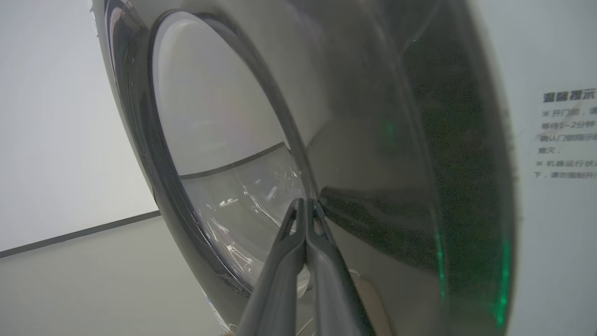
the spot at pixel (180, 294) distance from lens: 0.73 m
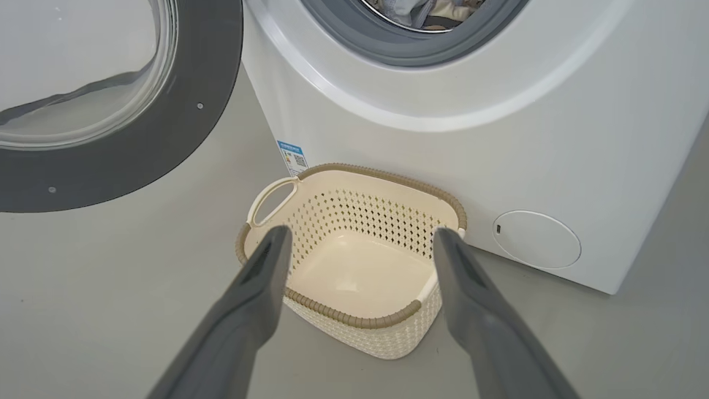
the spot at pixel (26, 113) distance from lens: 0.36 m
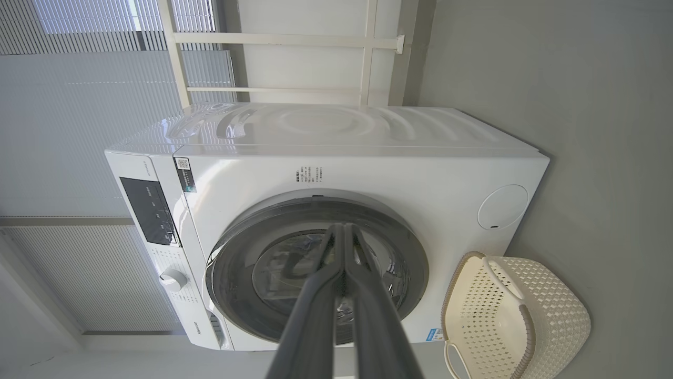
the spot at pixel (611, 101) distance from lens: 0.37 m
